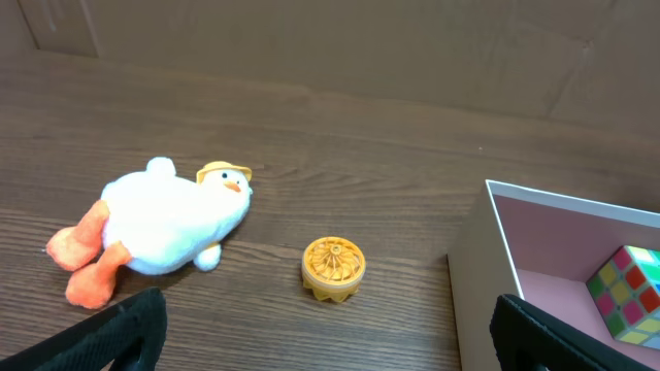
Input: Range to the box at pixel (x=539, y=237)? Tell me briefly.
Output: Approximately 29.1 cm.
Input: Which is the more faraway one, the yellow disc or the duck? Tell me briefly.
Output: The yellow disc, I'd say.
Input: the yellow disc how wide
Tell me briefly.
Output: Around 5.0 cm, I'd say.
